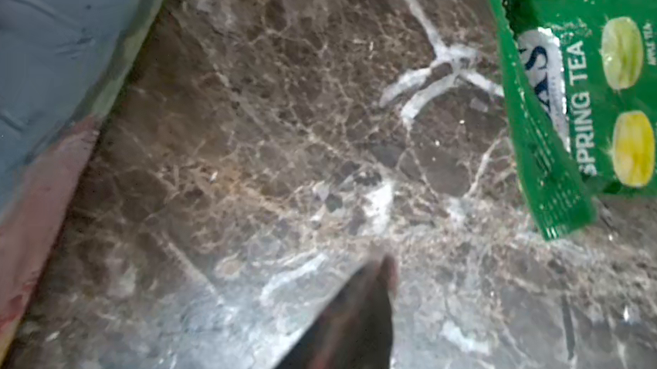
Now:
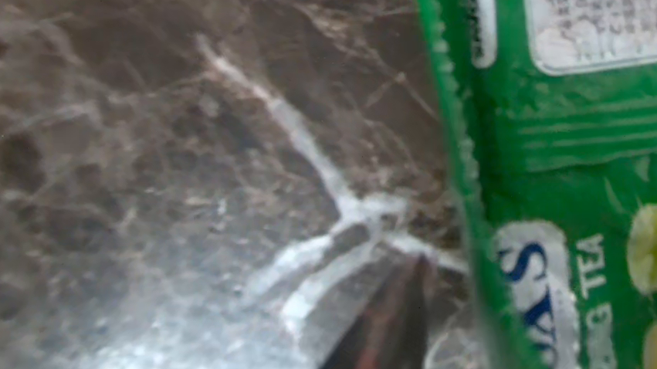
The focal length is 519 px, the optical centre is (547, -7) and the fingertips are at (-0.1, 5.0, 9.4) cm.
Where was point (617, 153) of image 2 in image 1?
out of view
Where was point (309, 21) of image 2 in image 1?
out of view
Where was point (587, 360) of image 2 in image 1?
[573, 130]
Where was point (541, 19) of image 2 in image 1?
out of view
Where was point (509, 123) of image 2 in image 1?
out of view
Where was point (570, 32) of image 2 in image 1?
out of view
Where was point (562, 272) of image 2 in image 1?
[557, 66]
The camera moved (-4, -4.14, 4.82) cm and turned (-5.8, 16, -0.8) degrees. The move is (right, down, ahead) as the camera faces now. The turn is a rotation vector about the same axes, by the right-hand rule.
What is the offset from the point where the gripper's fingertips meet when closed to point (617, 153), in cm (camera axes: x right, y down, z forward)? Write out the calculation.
Match in image 1: out of view, so can't triangulate
Depth by eye ≈ 8.8 cm
Right of the camera ≈ 1.2 cm
Down from the camera ≈ 2.5 cm
From the fingertips = (right, down, depth) - fingertips = (1.2, 2.5, 8.8) - (-0.1, 5.0, 9.4) = (1.3, -2.5, -0.6) cm
Between the fingers? no
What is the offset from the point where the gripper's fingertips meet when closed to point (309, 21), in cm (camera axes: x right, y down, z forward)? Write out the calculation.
Match in image 1: out of view, so can't triangulate
Depth by eye ≈ 10.8 cm
Right of the camera = (x - centre x) · depth / focal length = (309 - 547) · 10.8 / 519 = -5.0 cm
Down from the camera = (y - centre y) · depth / focal length = (21 - (-7)) · 10.8 / 519 = 0.6 cm
From the fingertips = (right, down, depth) - fingertips = (-5.0, 0.6, 10.8) - (-0.1, 5.0, 9.4) = (-4.9, -4.4, 1.4) cm
Between the fingers? no
